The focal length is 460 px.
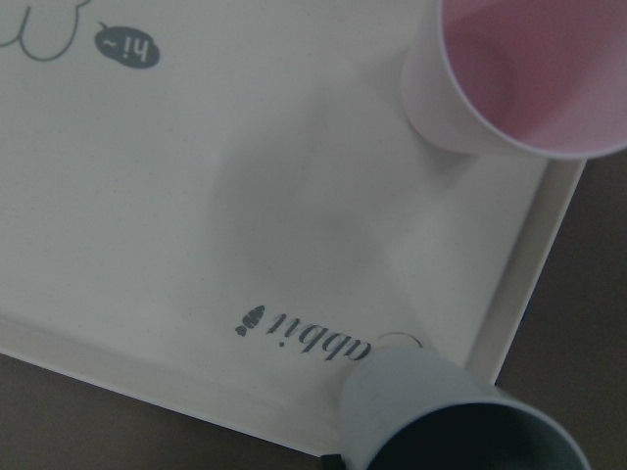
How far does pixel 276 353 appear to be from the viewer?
211mm

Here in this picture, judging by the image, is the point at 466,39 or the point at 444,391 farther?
the point at 466,39

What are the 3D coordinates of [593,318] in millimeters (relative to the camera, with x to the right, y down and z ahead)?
(133, 39, 217)

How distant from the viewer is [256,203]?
0.670ft

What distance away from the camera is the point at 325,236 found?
0.207 meters

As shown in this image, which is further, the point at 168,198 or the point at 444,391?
the point at 168,198

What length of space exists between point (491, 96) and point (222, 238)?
0.135m

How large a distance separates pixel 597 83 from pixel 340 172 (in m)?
0.101

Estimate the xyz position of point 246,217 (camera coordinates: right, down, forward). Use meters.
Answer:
(-0.030, -0.009, 0.205)

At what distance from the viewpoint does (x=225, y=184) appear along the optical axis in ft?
0.666

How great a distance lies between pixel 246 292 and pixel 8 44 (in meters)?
0.148

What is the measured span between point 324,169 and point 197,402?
0.394 feet

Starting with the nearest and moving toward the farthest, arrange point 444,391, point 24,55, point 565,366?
1. point 444,391
2. point 24,55
3. point 565,366

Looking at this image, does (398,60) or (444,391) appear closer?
(444,391)

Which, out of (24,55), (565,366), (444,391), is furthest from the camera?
(565,366)

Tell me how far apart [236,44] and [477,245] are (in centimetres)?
14.0

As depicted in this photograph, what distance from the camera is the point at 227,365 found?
21.0cm

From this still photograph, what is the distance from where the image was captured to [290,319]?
21.0 cm

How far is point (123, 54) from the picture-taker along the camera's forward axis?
19.7cm

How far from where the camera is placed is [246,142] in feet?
0.662

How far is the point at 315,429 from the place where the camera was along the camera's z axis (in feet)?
0.698

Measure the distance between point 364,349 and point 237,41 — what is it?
0.149 meters

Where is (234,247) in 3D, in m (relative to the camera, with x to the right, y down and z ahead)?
(-0.036, 0.004, 0.206)
